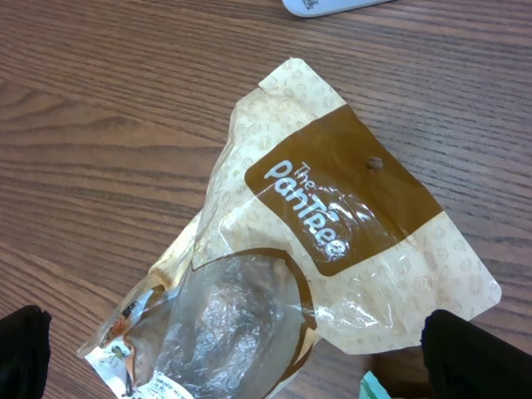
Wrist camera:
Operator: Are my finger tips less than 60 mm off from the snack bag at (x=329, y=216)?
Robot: no
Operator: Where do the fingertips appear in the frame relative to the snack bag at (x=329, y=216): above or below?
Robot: below
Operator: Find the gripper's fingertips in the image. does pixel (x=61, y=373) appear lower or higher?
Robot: lower
